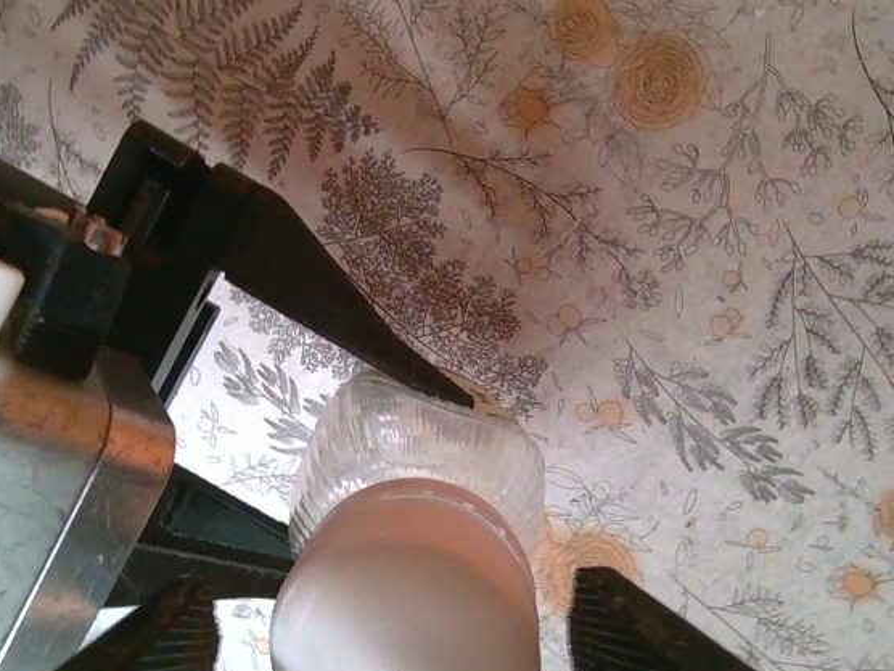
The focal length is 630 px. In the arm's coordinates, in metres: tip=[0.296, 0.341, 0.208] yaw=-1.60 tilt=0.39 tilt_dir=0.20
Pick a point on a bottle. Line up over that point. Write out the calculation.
Bottle: at (405, 628)
Where the gripper would land: (394, 601)
Gap right in the picture ≈ 0.002 m
Gap up in the picture ≈ -0.002 m
Picture right, in the arm's axes = (cos(yaw), sin(yaw)) = (cos(-1.60), sin(-1.60)) = (-0.029, -1.000)
Picture up, in the arm's axes = (-sin(yaw), cos(yaw)) = (1.000, -0.029)
Move = gap right × picture right + gap up × picture up = 0.002 × (-0.029, -1.000) + (-0.002) × (1.000, -0.029) = (-0.002, -0.002) m
New position = tip + move = (0.296, 0.341) + (-0.002, -0.002) = (0.294, 0.339) m
Distance to move = √((-0.002)² + (-0.002)²) = 0.003 m
Lined up already (within 0.02 m)? 0.003 < 0.02, so yes
